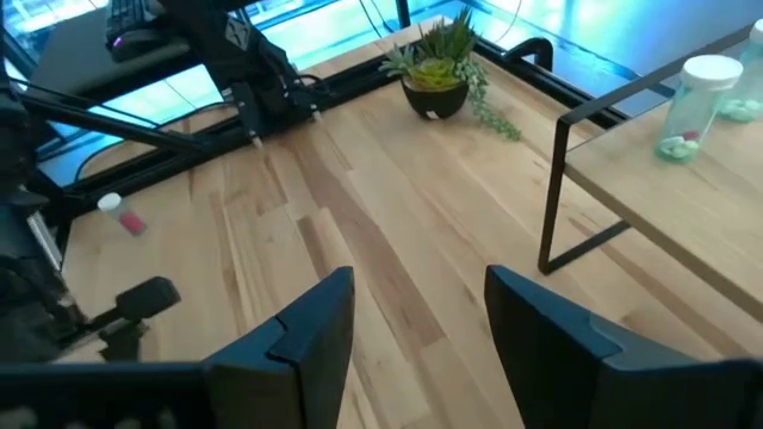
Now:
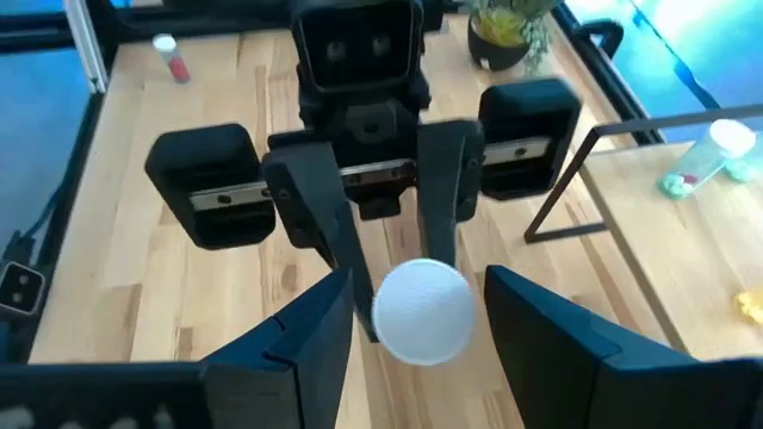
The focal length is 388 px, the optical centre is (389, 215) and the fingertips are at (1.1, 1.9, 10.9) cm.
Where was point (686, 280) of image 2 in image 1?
[748, 246]
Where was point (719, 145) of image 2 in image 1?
[706, 81]
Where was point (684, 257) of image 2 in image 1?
[735, 222]
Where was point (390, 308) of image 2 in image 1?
out of view
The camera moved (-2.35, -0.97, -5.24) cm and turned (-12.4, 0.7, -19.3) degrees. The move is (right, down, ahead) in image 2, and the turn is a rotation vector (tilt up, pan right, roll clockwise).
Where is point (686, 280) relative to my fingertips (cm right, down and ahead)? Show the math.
Same point in image 1: (748, 246)
Lens distortion: small
Without the rotation = (748, 246) rotated by (12.4, -0.7, 19.3) degrees = (715, 276)
Parallax in x = 715 - 686 = 29 px
Pixels from centre = 715 - 389 = 326 px
Depth = (focal length * move right - pixels from centre * move ahead) / parallax = (388 * (-2.35) - 326 * (-5.24)) / 29 = (-911.8 - (-1708.24)) / 29 = 796.44 / 29 = 27.5 cm
Right of the camera ≈ 21.3 cm
Down from the camera ≈ 4.7 cm
From the fingertips = (right, down, depth) - fingertips = (21.3, 4.7, 27.5) - (1.1, 1.9, 10.9) = (20.2, 2.8, 16.6) cm
Between the fingers? no
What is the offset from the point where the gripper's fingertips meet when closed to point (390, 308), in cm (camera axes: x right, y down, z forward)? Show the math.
Same point in image 1: out of view, so can't triangulate
Depth by eye ≈ 10.2 cm
Right of the camera = (x - centre x) * depth / focal length = (390 - 389) * 10.2 / 388 = 0.0 cm
Down from the camera = (y - centre y) * depth / focal length = (308 - 215) * 10.2 / 388 = 2.4 cm
From the fingertips = (right, down, depth) - fingertips = (0.0, 2.4, 10.2) - (1.1, 1.9, 10.9) = (-1.1, 0.5, -0.7) cm
Between the fingers? yes
